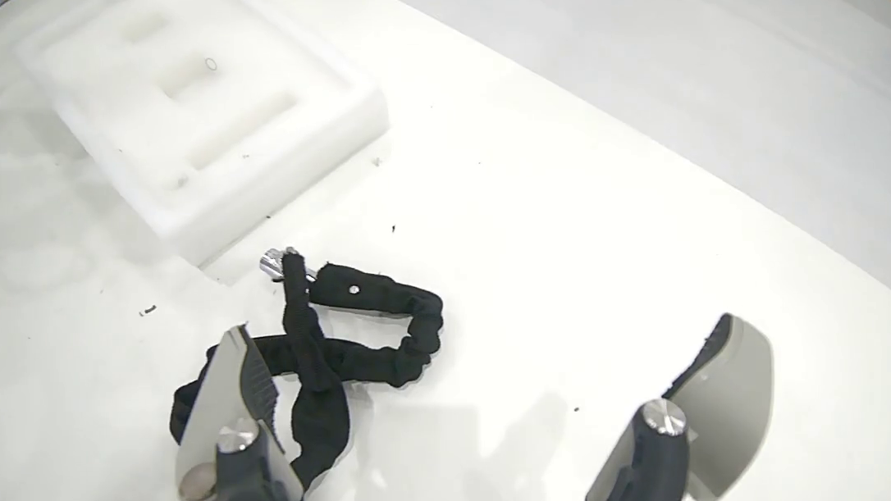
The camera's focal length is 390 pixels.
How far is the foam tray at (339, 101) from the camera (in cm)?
31.7
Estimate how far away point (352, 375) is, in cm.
25.4
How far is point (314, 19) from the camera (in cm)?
39.7
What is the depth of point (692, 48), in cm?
128.0
